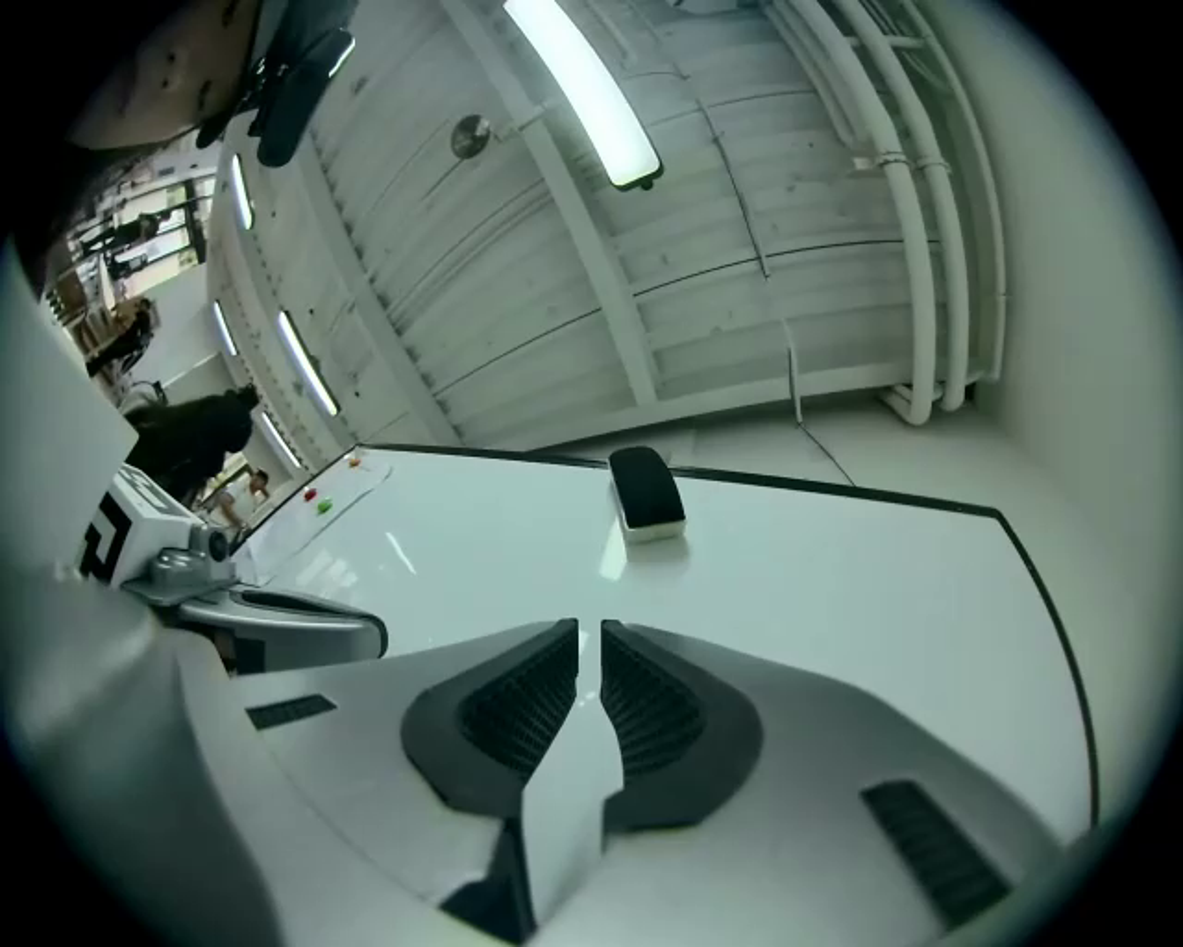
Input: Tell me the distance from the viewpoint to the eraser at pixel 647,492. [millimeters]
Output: Its depth is about 241 mm.
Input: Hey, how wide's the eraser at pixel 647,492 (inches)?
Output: Just about 2.3 in.
